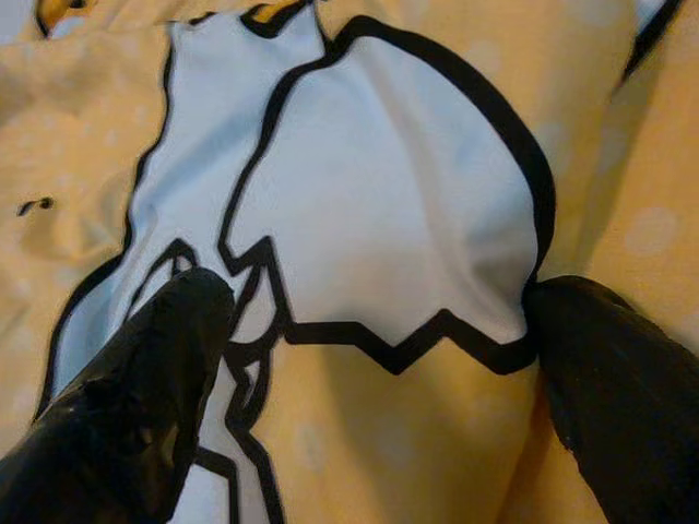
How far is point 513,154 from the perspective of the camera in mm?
98

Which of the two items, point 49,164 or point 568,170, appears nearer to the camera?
point 568,170

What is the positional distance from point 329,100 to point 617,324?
93mm

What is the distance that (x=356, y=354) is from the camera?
11.2cm

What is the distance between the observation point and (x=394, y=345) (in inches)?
4.21

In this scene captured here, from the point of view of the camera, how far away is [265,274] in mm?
136

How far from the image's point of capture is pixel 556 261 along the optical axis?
9.9cm

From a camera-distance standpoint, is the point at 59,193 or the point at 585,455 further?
the point at 59,193

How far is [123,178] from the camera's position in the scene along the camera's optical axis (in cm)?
20.0

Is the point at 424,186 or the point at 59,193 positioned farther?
the point at 59,193

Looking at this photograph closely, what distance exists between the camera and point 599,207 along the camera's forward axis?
0.322ft

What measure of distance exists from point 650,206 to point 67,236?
0.234 meters

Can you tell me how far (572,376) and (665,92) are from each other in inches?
2.54

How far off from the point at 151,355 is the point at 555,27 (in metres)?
0.104

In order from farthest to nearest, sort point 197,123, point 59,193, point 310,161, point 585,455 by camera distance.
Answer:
1. point 59,193
2. point 197,123
3. point 310,161
4. point 585,455

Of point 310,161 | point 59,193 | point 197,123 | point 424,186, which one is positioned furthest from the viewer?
point 59,193

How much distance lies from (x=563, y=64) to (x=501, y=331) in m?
0.060

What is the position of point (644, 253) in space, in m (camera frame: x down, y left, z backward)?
(-0.002, -0.063, -0.094)

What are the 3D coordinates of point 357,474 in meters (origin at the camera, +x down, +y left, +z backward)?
(0.050, -0.003, -0.104)

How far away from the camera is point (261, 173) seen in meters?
0.143

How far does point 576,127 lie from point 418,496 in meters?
0.087

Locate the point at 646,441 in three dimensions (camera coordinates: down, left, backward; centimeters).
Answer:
(2.6, -4.4, -6.5)

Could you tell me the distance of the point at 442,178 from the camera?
0.336ft
